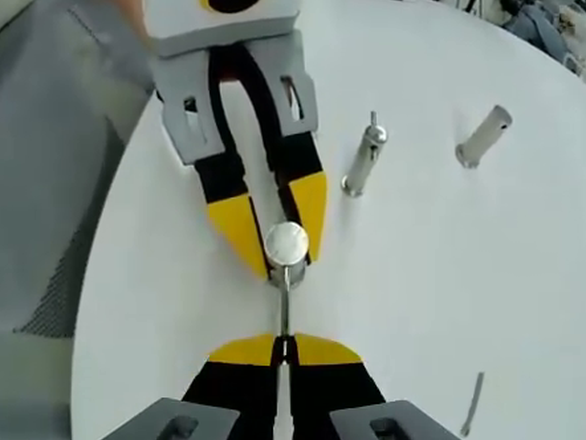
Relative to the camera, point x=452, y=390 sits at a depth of 15 centimetres.
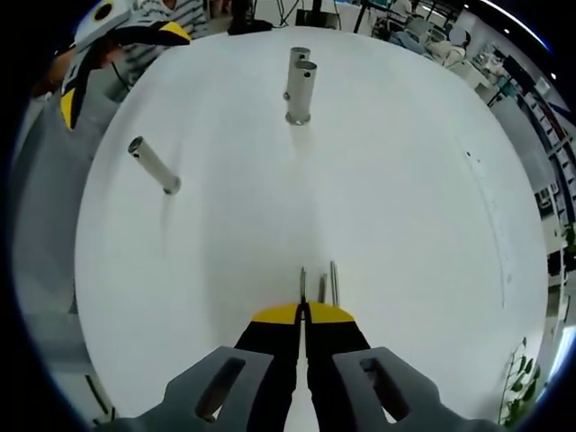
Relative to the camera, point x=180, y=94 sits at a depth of 19 centimetres.
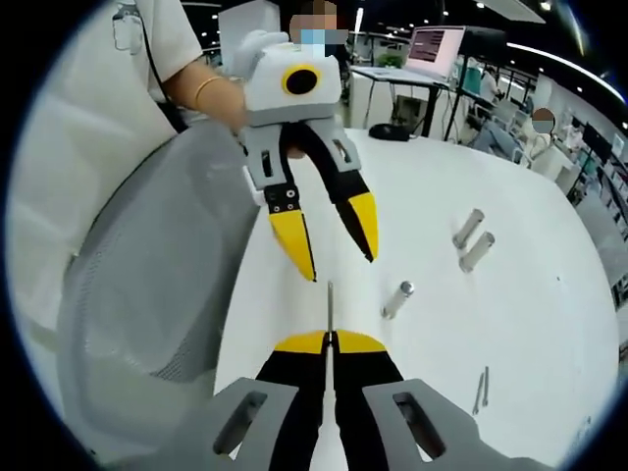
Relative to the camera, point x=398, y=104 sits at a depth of 191 centimetres.
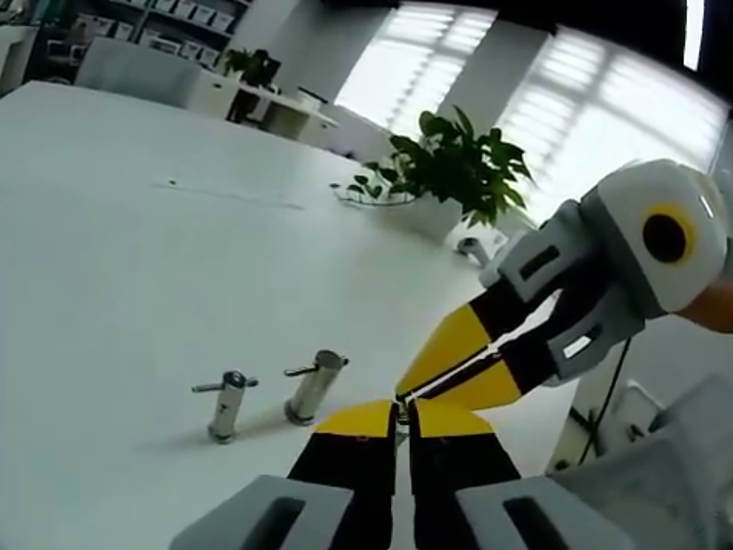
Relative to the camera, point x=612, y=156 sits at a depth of 174 centimetres.
